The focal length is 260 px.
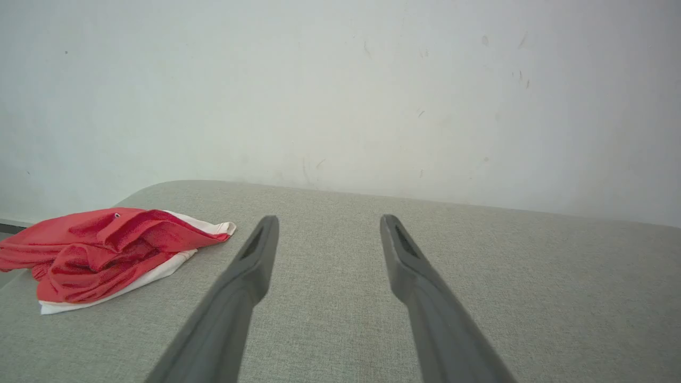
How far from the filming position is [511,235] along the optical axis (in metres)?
0.369

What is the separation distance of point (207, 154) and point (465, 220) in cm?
57.5

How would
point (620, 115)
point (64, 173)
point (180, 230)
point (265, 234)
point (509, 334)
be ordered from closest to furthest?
point (265, 234)
point (509, 334)
point (180, 230)
point (620, 115)
point (64, 173)

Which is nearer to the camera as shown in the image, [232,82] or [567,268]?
[567,268]

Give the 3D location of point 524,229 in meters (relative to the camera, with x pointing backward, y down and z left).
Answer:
(-0.386, 0.066, -0.275)

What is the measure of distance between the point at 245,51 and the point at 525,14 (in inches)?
19.78

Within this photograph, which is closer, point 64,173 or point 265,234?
point 265,234

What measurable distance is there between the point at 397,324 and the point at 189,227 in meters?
0.236

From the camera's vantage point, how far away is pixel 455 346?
5.5cm

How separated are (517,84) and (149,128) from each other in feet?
2.622

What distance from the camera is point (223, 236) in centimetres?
32.6

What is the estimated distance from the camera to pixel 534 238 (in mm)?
366

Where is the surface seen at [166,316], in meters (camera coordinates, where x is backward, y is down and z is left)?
(-0.236, 0.121, 0.159)

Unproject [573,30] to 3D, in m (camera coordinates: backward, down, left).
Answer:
(-0.423, -0.263, -0.395)

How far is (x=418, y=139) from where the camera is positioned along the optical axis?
551 millimetres

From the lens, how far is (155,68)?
545 mm

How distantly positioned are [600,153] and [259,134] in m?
0.722

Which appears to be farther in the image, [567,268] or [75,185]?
[75,185]

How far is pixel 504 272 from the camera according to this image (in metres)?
0.296

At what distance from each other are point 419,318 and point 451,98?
0.518m

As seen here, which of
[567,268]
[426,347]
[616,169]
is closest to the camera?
[426,347]

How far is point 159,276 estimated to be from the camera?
27.1 cm

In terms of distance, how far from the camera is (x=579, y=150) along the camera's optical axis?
0.521 metres
